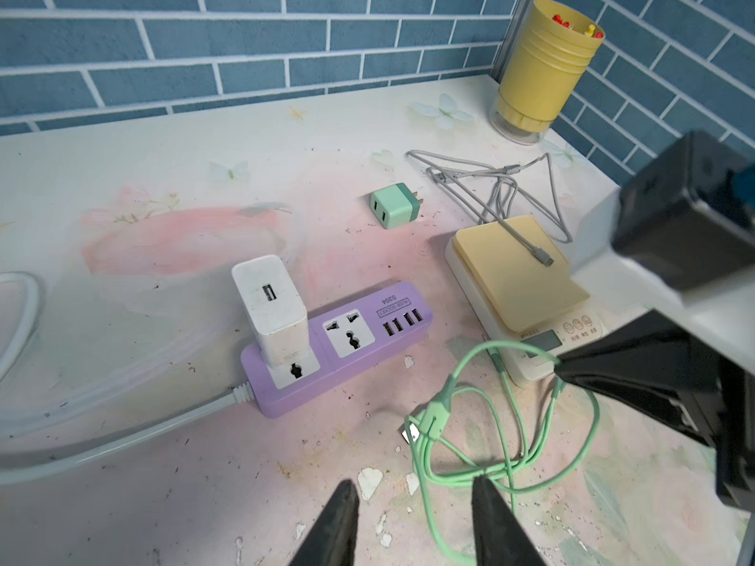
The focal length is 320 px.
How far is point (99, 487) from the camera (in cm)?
20.0
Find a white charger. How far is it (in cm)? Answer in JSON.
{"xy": [271, 299], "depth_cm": 20.5}
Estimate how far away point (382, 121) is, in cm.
48.6
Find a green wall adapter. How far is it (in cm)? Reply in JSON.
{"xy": [394, 205], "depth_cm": 36.2}
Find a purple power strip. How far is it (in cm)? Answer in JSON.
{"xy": [359, 338], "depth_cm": 26.3}
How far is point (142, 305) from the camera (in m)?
0.262
